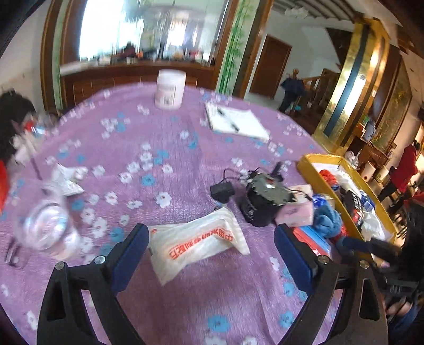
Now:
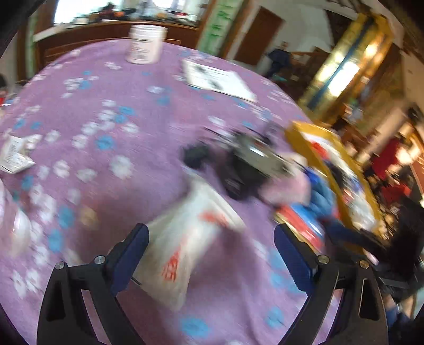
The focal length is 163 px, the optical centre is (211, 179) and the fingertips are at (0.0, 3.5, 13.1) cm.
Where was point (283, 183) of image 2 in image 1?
[292, 210]
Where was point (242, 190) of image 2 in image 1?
[258, 217]
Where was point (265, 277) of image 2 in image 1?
[278, 285]
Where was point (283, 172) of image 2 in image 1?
[292, 201]
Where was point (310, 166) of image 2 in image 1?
[318, 193]
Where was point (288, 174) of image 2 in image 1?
[296, 202]
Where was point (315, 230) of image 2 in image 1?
[323, 246]
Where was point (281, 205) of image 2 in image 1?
[292, 228]
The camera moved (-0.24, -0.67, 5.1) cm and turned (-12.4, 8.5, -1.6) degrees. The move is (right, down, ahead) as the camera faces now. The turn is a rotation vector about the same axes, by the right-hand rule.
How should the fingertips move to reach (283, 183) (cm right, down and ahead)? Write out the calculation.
In image 1: (292, 210)
Lens distortion: too large to triangulate
Estimated depth: about 18.0 cm
Right of the camera: about 8.5 cm
Down from the camera: about 0.6 cm
From the fingertips = (right, down, depth) - fingertips = (8.5, 0.6, 18.0) - (0.0, 3.5, 13.1) = (8.5, -2.9, 4.9) cm
Would closing now pinch that exact spot? no
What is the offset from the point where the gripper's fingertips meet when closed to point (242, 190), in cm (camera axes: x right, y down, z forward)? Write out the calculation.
In image 1: (258, 217)
Lens distortion: too large to triangulate
Estimated depth: about 16.5 cm
Right of the camera = (x - centre x) * depth / focal length = (242 - 211) * 16.5 / 163 = 3.1 cm
Down from the camera = (y - centre y) * depth / focal length = (190 - 179) * 16.5 / 163 = 1.1 cm
From the fingertips = (right, down, depth) - fingertips = (3.1, 1.1, 16.5) - (0.0, 3.5, 13.1) = (3.1, -2.4, 3.4) cm
Would closing now pinch that exact spot? no
